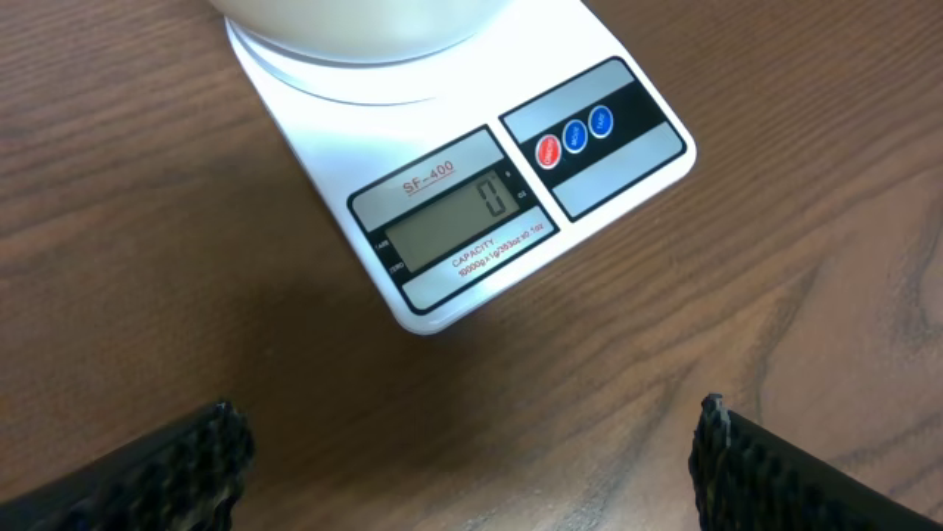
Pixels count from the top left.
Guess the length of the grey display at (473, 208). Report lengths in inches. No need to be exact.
About 2 inches

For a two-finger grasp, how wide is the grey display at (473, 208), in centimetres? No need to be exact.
About 2 centimetres

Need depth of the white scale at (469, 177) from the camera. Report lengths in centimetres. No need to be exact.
About 19 centimetres

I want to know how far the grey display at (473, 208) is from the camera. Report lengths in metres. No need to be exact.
About 0.19 metres

